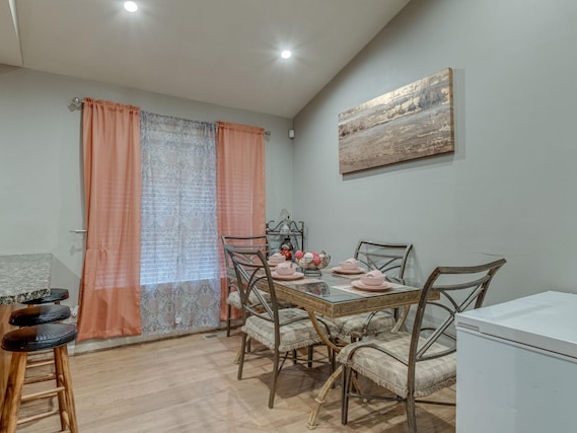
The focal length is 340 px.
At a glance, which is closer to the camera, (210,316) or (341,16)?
(341,16)

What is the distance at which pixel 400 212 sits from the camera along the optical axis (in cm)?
285

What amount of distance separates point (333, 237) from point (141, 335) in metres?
2.15

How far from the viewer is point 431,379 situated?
1611mm

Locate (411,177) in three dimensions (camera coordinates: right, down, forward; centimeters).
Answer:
(98, -31, 273)

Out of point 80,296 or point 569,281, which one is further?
point 80,296

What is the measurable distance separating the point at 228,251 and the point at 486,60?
2.17 meters

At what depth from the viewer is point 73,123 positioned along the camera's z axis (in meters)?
3.11

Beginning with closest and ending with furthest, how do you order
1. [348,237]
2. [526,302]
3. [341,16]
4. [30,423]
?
[526,302] < [30,423] < [341,16] < [348,237]

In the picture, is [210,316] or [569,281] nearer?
[569,281]

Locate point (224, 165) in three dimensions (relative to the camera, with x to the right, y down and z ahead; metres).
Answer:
(-0.70, -0.56, 3.76)

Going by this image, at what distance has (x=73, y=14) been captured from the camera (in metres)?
2.47

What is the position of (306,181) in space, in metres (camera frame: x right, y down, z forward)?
(0.22, -0.42, 4.06)

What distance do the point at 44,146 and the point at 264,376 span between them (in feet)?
8.90

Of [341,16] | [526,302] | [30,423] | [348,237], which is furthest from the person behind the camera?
[348,237]

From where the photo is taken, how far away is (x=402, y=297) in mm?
1901

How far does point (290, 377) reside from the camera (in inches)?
105

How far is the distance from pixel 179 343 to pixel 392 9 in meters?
3.56

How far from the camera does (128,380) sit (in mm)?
2622

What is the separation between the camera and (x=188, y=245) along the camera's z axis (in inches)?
141

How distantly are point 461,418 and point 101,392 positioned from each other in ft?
7.66

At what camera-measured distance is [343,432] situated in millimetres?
1953

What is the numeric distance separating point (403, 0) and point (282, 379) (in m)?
3.09
